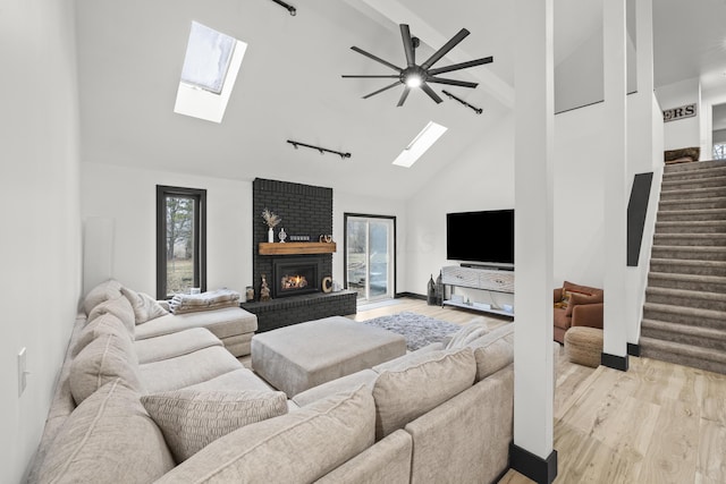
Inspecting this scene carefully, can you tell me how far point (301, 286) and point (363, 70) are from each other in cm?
347

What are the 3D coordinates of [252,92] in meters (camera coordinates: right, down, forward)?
(-1.27, -1.71, 3.60)

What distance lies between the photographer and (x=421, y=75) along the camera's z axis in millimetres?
2906

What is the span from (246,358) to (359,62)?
3.72 m

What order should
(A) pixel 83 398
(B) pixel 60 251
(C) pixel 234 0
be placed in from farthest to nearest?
(C) pixel 234 0 > (B) pixel 60 251 > (A) pixel 83 398

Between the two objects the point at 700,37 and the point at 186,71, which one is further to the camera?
the point at 700,37

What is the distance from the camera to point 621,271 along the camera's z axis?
9.63ft

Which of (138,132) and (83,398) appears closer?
(83,398)

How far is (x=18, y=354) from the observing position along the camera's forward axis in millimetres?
918

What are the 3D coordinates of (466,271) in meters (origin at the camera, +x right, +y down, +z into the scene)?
(1.92, 0.55, 5.80)

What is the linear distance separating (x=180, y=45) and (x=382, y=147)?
10.2ft

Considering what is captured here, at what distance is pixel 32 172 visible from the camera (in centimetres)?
114

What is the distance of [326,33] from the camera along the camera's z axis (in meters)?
3.30

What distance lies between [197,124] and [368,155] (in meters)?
2.60

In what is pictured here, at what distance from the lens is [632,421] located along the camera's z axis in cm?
216

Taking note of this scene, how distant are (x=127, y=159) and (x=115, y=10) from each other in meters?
1.76

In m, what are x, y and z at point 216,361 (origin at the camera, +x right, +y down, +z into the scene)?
(-1.12, 0.91, 2.39)

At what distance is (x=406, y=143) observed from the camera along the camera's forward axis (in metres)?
5.38

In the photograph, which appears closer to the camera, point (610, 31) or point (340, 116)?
point (610, 31)

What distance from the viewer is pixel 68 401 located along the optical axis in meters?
1.37

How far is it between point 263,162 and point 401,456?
14.3 ft

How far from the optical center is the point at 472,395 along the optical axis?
1.44 m

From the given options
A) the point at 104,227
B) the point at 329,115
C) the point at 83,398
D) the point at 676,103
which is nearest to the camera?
the point at 83,398
